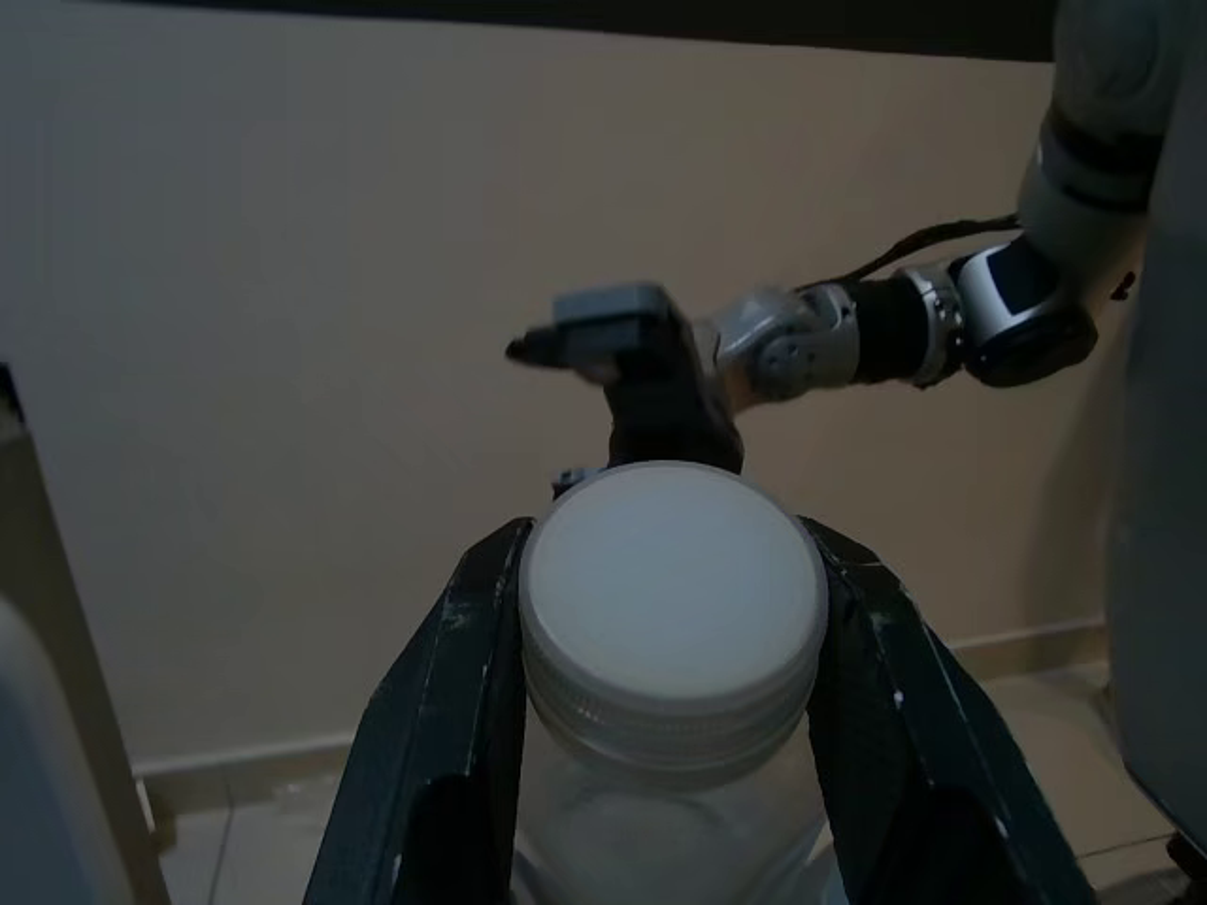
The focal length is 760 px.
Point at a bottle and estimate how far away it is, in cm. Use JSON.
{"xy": [672, 589], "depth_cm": 8.4}
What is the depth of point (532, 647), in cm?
8.1
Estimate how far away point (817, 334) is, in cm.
37.4
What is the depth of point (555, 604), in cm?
8.3
